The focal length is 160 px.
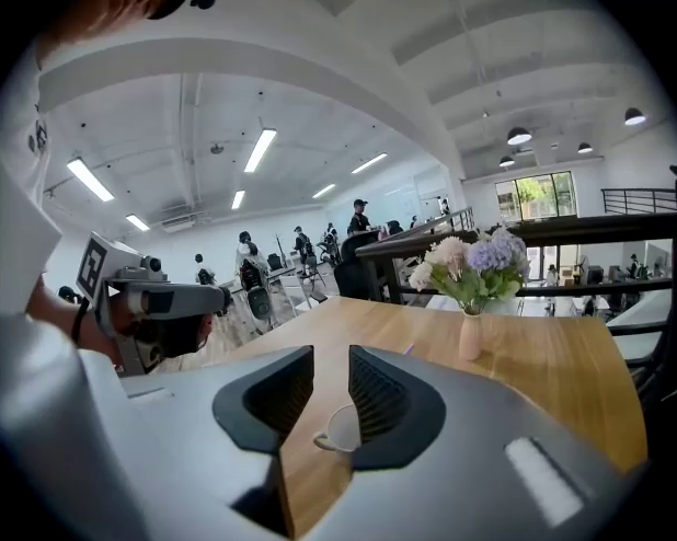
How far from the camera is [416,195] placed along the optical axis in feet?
15.060

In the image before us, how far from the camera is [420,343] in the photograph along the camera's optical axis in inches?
17.62

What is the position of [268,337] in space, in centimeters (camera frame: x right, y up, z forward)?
(-32.7, -32.0, 71.5)

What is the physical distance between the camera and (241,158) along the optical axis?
3.185 meters

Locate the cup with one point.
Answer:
[342,427]

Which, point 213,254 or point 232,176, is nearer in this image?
point 232,176

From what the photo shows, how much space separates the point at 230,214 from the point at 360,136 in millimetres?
4747

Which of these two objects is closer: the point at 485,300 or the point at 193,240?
the point at 485,300

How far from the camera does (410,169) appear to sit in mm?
4456

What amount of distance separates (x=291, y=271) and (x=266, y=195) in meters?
3.694

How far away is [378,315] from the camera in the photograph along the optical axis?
0.674 m

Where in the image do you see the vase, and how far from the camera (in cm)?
(468,333), 31.1 cm

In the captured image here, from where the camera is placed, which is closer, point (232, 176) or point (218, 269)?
point (232, 176)

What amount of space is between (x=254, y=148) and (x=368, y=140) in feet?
12.189

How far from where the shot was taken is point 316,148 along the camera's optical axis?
3.859m

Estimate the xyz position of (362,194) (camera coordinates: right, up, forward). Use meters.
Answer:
(0.839, 2.687, 5.470)

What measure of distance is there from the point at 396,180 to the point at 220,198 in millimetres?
5832

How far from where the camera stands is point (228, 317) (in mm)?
3586

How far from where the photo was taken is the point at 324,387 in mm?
390
